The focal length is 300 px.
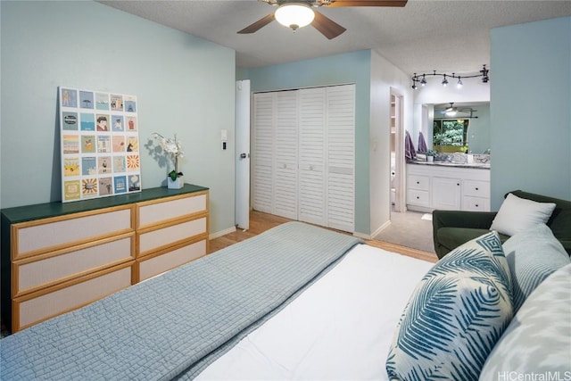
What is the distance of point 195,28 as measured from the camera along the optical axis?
127 inches

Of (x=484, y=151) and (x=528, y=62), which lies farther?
(x=484, y=151)

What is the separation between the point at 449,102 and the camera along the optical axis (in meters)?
5.49

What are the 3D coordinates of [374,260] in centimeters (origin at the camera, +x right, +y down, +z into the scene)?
(53, 42, 183)

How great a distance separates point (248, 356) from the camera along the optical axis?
1.03m

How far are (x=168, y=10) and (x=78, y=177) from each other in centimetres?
169

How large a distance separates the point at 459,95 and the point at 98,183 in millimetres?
5690

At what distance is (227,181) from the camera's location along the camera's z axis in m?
4.11

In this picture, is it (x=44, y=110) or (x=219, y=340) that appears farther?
(x=44, y=110)

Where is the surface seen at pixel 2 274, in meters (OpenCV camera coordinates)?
(-1.99, 0.59, 2.14)

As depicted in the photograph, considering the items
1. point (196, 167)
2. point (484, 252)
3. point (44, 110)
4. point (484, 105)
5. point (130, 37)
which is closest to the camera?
point (484, 252)

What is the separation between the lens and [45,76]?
94.4 inches

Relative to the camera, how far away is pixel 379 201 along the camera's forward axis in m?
4.40

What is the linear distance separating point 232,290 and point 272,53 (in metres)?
3.63

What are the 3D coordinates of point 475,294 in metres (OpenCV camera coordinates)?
(0.49, 0.27, 0.79)

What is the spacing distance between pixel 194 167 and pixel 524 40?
12.2 feet

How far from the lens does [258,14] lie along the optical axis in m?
2.87

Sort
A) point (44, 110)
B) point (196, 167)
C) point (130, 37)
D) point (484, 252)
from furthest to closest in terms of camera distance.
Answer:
point (196, 167), point (130, 37), point (44, 110), point (484, 252)

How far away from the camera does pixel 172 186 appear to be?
3.16m

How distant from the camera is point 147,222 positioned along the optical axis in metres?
2.69

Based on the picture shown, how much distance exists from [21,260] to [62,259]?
0.23 metres

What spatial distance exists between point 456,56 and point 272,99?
2691 mm

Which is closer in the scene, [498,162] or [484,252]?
[484,252]
